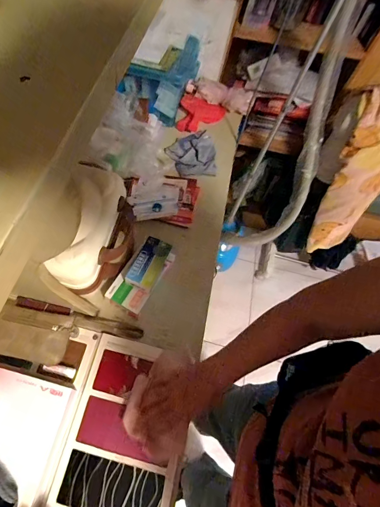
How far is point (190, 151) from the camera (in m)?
0.922
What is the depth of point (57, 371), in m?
0.604
